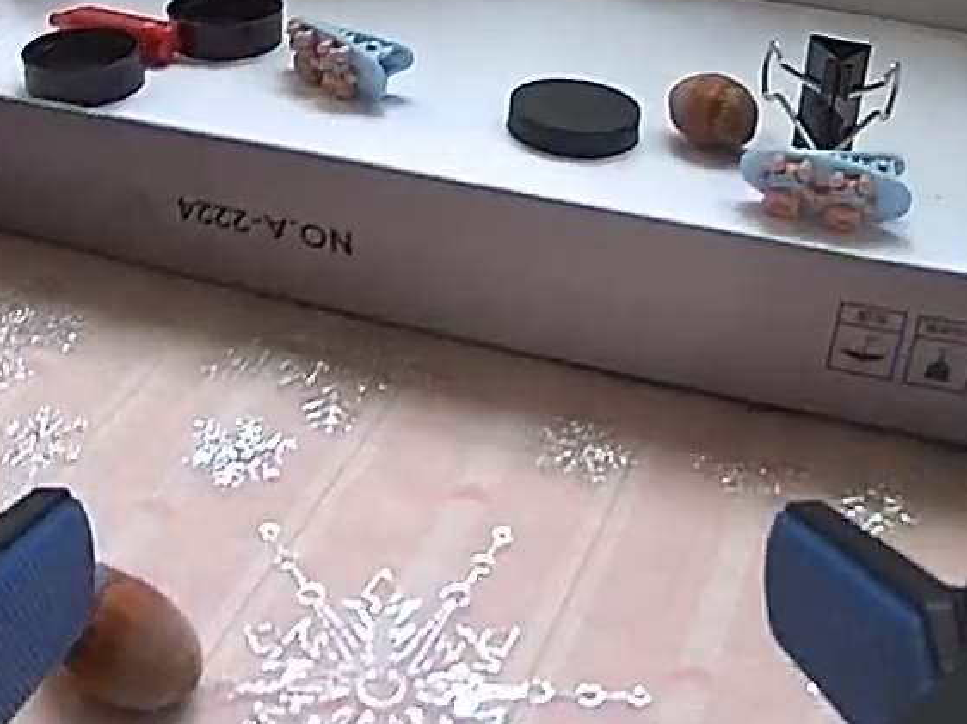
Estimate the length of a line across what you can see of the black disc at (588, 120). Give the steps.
Real size ≈ 3.3 cm
Endpoints: (508, 109), (639, 128)
Size in the image = √((639 - 508)² + (128 - 109)²) = 132 px
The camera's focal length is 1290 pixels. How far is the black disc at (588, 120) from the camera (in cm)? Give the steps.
Distance = focal length × real size / size in the image = 1290 × 3.3 / 132 = 32.2 cm
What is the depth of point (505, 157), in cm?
31.0
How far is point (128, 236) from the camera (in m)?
0.259
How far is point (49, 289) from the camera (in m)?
0.256
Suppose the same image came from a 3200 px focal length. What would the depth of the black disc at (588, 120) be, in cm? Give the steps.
Distance = focal length × real size / size in the image = 3200 × 3.3 / 132 = 80.0 cm
